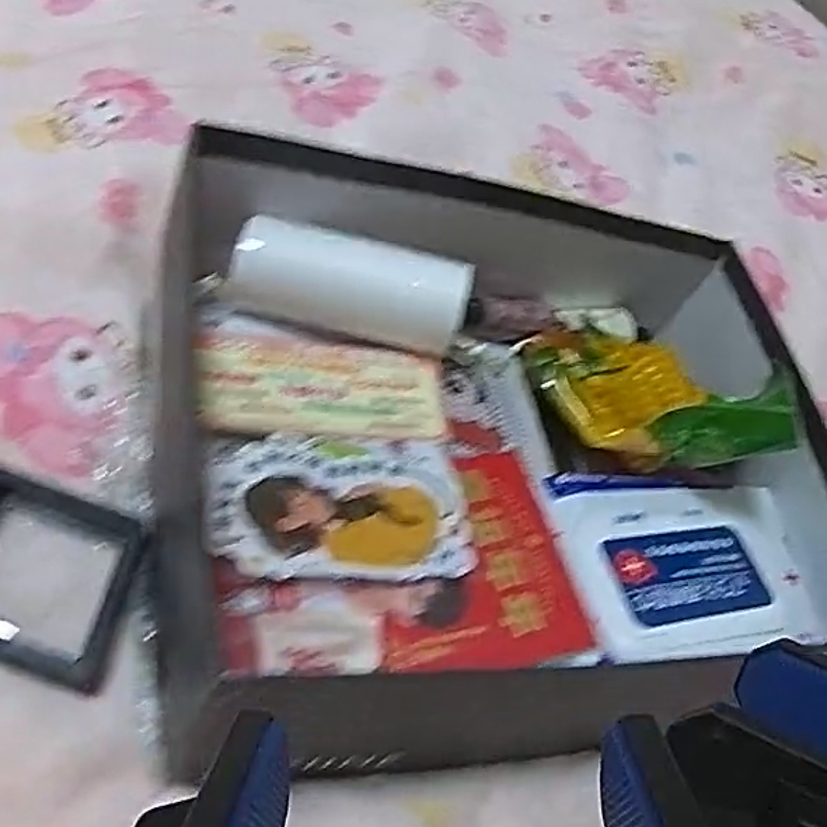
With respect to the dark open box at [513, 725], is the white roll on the right or the left as seen in the photo?
Answer: Left.
With respect to the image's vertical axis, is the wipes pack displaced down or up from the white roll?
Answer: Down.
Which side is the wipes pack on compared to the small black square case at [37, 578] in the image, right or left?
Answer: Right.
For the dark open box at [513, 725] to reach the yellow-green snack bag at [653, 402], which vertical direction in the image does it need to move?
Answer: Up.
Which way must the yellow-green snack bag at [653, 402] move to reach the small black square case at [37, 578], left or right?
Answer: Left.
is a 6 centimetres opening between the fingers too small for the white roll?
Answer: No.
Which is it in the photo: is the small black square case at [37, 578] up or down from the yellow-green snack bag at [653, 402]?
Answer: Down.
